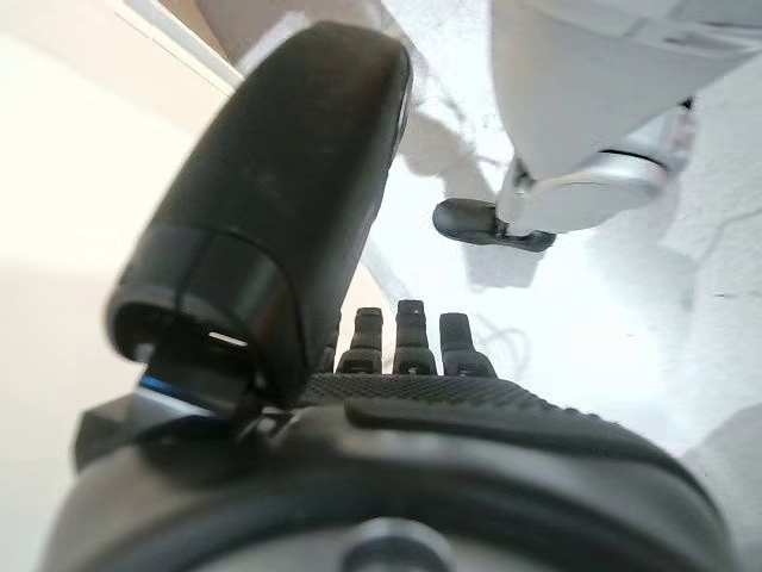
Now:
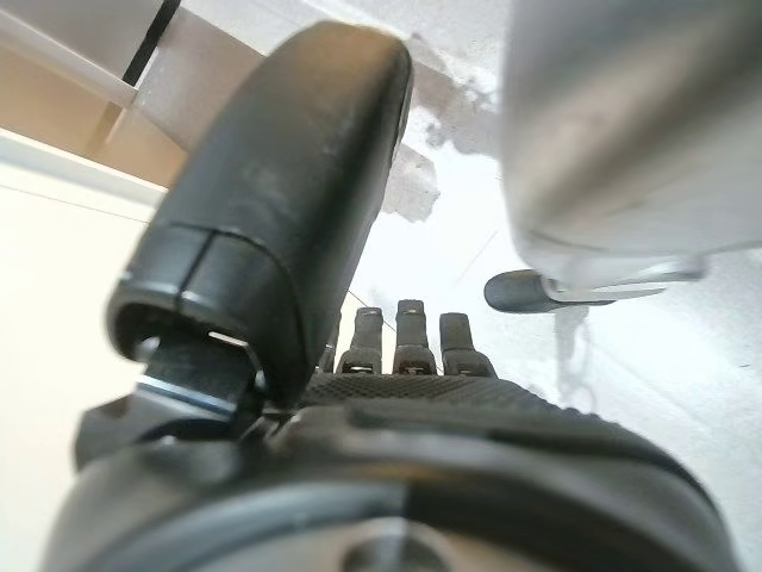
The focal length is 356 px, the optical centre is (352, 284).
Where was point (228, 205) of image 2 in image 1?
moved
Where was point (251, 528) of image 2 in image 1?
moved
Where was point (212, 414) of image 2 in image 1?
moved
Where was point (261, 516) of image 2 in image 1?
moved
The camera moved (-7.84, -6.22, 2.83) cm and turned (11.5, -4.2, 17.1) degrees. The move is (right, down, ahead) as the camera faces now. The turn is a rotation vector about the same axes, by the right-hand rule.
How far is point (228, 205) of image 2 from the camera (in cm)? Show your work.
Same point in image 1: it moved, so can't triangulate
Estimated depth ≈ 5.3 cm
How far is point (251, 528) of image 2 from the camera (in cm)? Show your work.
Same point in image 1: it moved, so can't triangulate
Estimated depth ≈ 4.4 cm
